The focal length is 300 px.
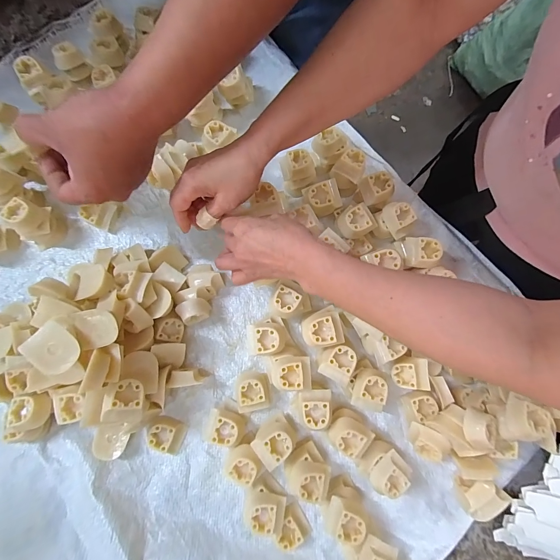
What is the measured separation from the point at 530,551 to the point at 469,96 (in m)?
1.470

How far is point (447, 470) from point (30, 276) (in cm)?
60.7

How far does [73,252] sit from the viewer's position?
421 millimetres

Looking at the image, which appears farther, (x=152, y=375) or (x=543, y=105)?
(x=152, y=375)

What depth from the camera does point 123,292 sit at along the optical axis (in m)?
0.335

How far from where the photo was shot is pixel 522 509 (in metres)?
0.342

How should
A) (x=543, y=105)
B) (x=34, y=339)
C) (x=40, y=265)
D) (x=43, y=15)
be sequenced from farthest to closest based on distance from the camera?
(x=43, y=15) > (x=40, y=265) > (x=34, y=339) > (x=543, y=105)

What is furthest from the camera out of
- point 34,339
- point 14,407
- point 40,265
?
point 40,265

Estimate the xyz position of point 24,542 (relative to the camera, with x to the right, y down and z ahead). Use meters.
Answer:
(-0.304, 0.313, 0.358)

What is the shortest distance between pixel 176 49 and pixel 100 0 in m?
0.435

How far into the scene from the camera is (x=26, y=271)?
41.6 centimetres

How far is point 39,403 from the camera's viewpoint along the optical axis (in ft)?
1.106

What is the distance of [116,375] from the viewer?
0.309 metres

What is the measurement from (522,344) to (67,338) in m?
0.383

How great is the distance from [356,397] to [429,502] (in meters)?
0.162

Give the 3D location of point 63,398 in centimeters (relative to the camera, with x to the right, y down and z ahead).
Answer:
(-22.8, 12.5, 31.7)

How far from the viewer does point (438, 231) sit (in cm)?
43.0

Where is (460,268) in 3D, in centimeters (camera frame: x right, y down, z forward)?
(25.5, -1.6, 42.4)

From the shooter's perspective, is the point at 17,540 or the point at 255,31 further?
the point at 17,540

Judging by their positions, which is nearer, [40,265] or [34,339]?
[34,339]

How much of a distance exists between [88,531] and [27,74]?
57.7 centimetres

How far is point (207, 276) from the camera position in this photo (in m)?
0.380

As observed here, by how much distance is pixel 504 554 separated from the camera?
1.180 ft
